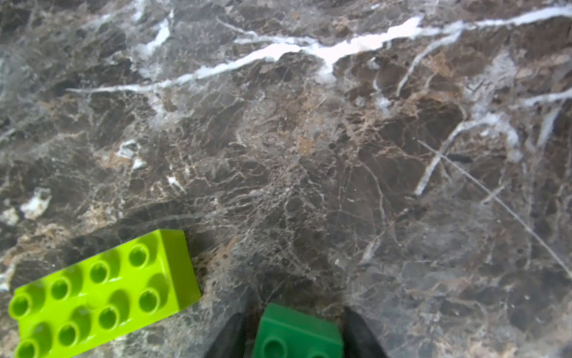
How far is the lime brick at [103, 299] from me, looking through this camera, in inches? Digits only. 3.5
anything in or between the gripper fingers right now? Yes, a dark green toy brick is between the dark, blurry fingers at the bottom edge.
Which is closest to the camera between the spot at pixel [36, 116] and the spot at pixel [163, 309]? spot at pixel [163, 309]
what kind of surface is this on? It's a dark brown-grey, marble-look surface with white veins.
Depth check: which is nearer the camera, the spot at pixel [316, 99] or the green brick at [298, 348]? green brick at [298, 348]
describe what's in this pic A lime toy brick with studs lies at the lower left of a veined brown-grey marble-look surface, and a darker green brick sits at the bottom edge between blurry dark gripper fingers.
